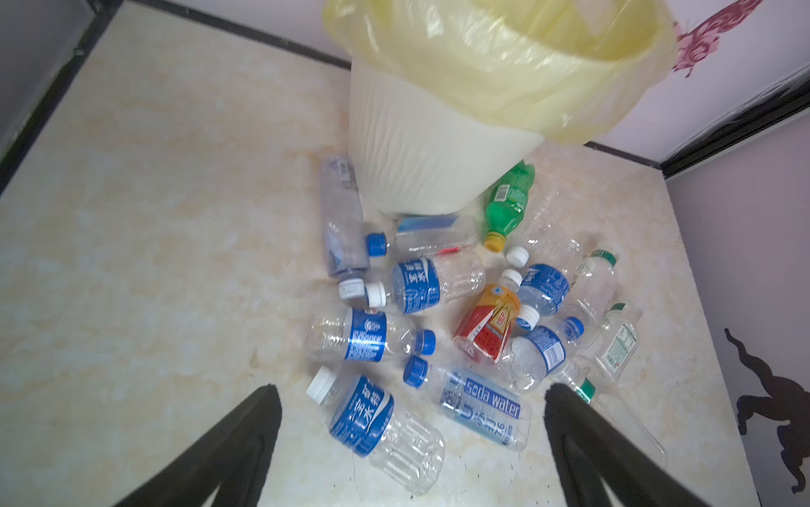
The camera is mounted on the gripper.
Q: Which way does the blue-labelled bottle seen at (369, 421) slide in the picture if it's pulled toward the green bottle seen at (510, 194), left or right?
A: right
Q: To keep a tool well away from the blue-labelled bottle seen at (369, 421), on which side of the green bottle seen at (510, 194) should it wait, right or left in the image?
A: right
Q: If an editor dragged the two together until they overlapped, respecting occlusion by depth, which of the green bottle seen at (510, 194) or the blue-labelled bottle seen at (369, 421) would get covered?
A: the green bottle
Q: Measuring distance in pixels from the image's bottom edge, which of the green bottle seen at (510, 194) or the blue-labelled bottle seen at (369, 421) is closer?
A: the blue-labelled bottle
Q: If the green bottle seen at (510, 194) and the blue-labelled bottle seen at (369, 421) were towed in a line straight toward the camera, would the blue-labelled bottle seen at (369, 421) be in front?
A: yes
